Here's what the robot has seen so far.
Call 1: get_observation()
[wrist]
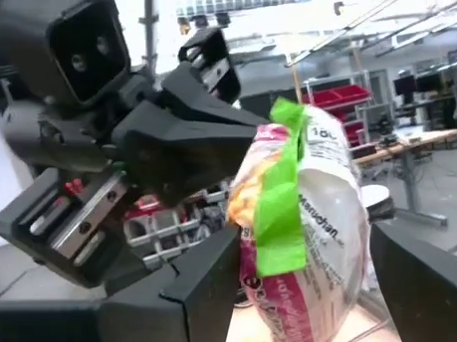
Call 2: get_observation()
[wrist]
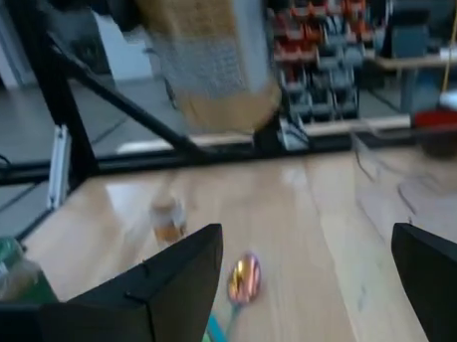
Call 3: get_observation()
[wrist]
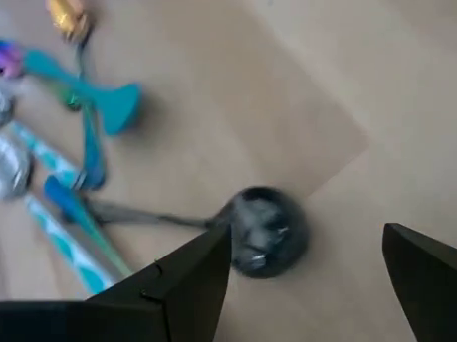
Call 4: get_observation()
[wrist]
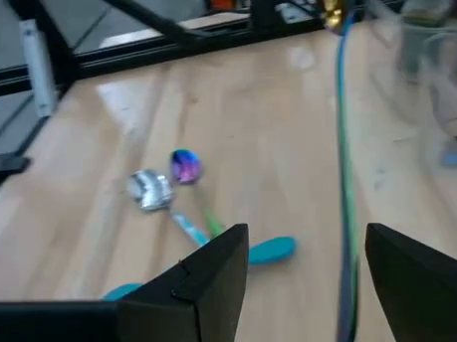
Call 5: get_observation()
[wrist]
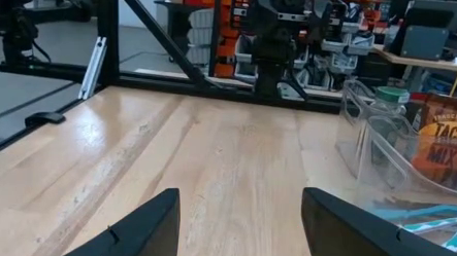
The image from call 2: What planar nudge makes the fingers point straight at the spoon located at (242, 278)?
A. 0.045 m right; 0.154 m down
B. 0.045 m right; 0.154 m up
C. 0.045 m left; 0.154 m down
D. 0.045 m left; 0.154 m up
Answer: C
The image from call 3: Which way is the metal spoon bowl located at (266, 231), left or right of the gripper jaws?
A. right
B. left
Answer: B
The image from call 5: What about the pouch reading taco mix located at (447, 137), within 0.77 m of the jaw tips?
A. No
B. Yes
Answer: B
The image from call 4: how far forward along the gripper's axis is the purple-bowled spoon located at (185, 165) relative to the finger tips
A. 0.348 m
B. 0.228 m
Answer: B
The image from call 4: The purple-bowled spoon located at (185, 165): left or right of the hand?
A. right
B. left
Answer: B
